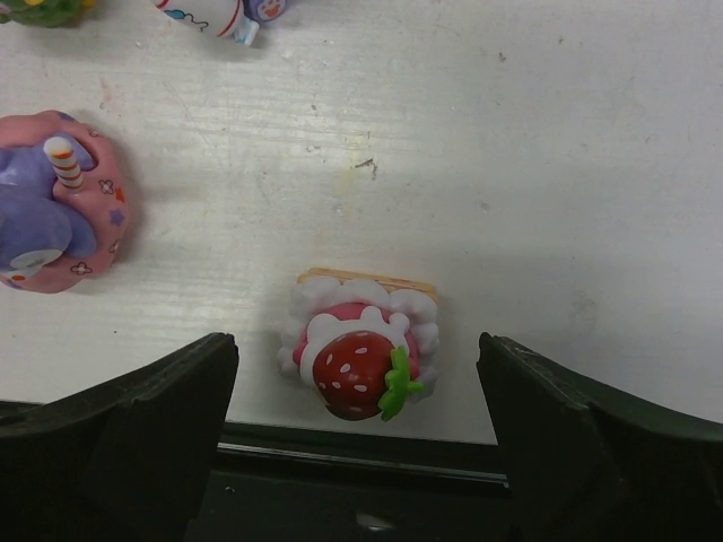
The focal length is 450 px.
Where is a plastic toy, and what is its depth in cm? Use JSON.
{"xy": [359, 338], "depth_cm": 13.3}
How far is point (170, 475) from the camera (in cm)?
9.8
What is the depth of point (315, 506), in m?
0.183
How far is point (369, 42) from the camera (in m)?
0.158
